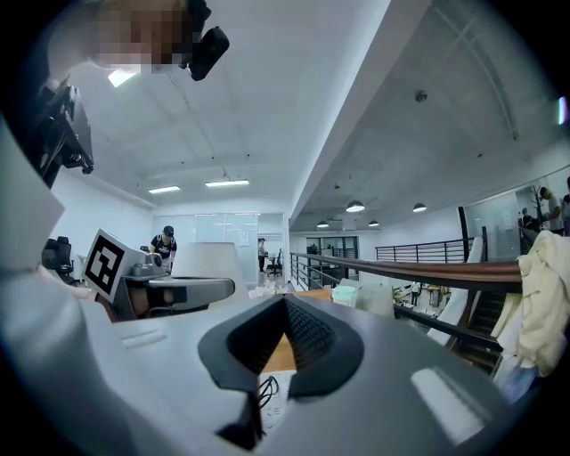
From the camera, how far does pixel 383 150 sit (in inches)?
102.42

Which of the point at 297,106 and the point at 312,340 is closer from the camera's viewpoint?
the point at 312,340

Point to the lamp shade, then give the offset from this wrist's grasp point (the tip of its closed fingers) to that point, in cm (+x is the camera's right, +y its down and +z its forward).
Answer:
(209, 258), offset (-14.8, 1.0, 14.6)

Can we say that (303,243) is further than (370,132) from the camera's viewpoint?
Yes

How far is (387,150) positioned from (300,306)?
13.236 feet

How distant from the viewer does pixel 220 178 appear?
4226 mm

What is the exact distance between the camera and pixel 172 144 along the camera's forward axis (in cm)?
256.4

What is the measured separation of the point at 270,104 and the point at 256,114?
361mm

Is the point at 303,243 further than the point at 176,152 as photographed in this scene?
Yes

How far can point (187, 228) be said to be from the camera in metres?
4.208

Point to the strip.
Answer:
[277, 402]

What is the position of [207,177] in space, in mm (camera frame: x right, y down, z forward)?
(-2655, -1732, 4109)

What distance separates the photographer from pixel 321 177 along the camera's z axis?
191.1 centimetres

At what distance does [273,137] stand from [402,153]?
3.256m

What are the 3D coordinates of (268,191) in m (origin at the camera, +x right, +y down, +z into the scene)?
(-0.586, -1.272, 4.639)

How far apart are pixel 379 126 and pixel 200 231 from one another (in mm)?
5718

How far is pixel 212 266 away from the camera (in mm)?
250

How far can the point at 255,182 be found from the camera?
174.29 inches

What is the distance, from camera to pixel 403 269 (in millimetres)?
472
